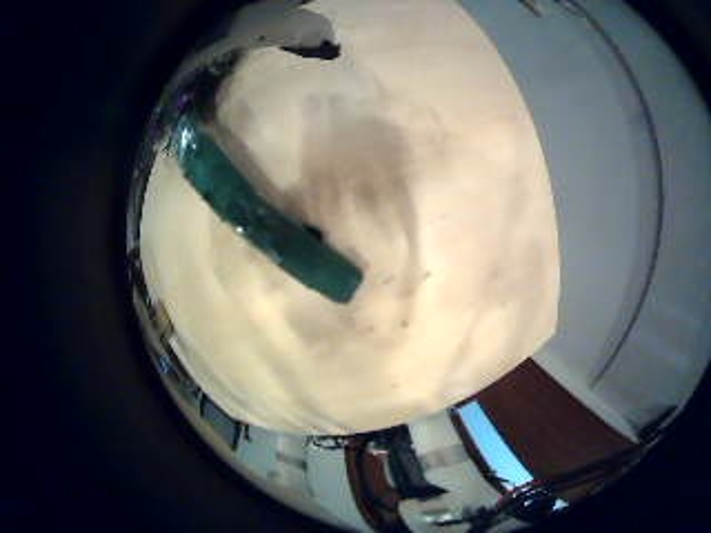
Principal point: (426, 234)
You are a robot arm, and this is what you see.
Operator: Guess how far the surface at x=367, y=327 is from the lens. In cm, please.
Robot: About 16.0 centimetres.
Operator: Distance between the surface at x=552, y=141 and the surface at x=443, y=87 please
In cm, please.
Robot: About 15.4 centimetres.
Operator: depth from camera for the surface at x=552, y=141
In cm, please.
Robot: About 16.8 centimetres.
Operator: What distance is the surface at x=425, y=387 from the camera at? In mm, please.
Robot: About 200 millimetres.
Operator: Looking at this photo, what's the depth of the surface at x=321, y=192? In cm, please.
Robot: About 12.9 centimetres.
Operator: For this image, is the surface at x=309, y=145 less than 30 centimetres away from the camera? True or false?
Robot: True.
